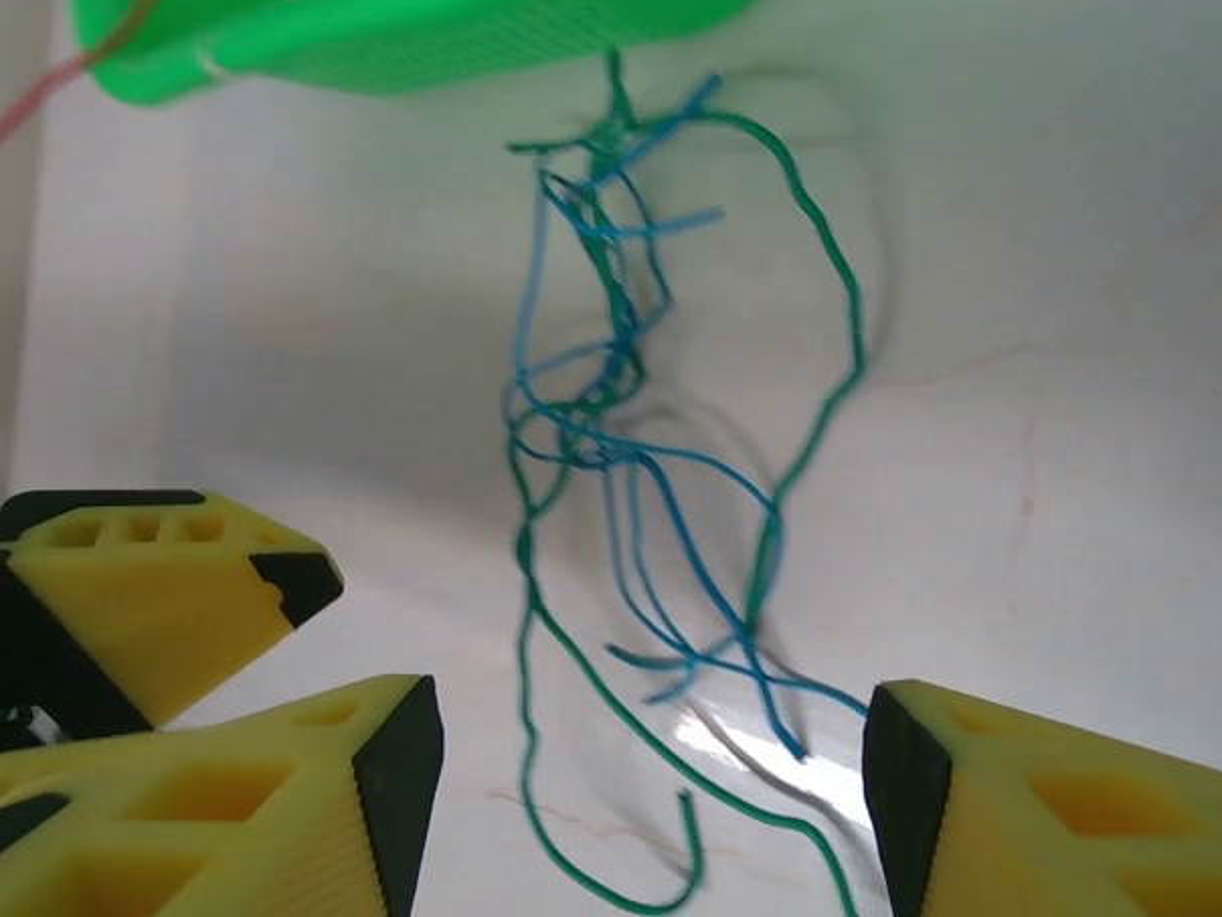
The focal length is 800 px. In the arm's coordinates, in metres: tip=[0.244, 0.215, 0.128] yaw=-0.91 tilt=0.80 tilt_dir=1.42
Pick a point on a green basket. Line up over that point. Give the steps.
Green basket: pixel (351, 17)
Where the gripper would land: (934, 606)
Offset right in the picture ≈ -0.093 m
Offset up in the picture ≈ 0.131 m
Picture right, in the arm's axes = (cos(yaw), sin(yaw)) = (cos(-0.91), sin(-0.91)) = (0.614, -0.790)
Picture up, in the arm's axes = (-sin(yaw), cos(yaw)) = (0.790, 0.614)
Move = offset right × picture right + offset up × picture up = -0.093 × (0.614, -0.790) + 0.131 × (0.790, 0.614) = (0.046, 0.154) m
Goal = tip + move = (0.244, 0.215) + (0.046, 0.154) = (0.290, 0.369) m
Length of the move = √(0.046² + 0.154²) = 0.161 m
Lined up already (within 0.02 m)? 0.161 ≥ 0.02, so no
